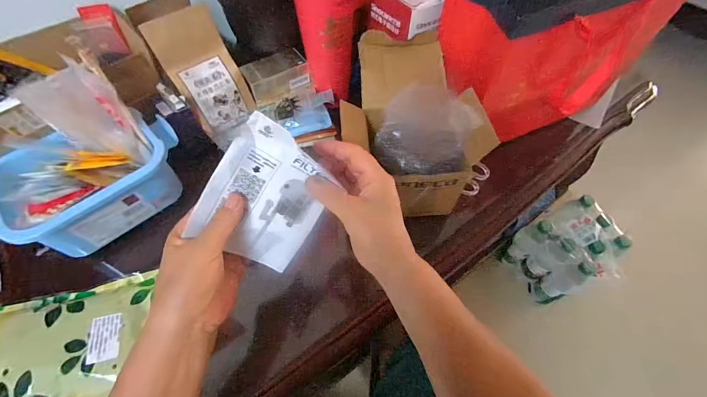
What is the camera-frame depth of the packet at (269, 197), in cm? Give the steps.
Edges: (261, 112), (185, 239)
Real size parallel to the image plane ≈ 13.5 cm
Apparent size = √((261 − 185)² + (239 − 112)²) = 148 px
Focal length ≈ 320 px
Distance = focal length × real size / apparent size = 320 × 13.5 / 148 = 29.2 cm
